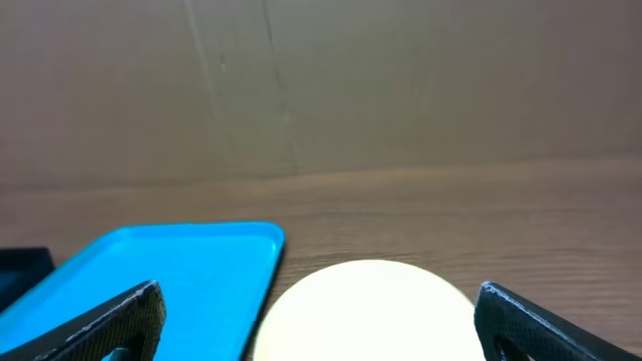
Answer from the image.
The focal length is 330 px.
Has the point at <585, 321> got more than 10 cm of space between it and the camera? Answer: Yes.
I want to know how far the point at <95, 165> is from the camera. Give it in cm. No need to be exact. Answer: 75
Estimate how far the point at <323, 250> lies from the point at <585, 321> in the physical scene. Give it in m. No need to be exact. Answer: 0.27
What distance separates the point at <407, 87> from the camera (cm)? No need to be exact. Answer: 57
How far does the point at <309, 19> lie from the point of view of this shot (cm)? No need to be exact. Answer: 55
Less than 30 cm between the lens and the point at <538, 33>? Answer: No.
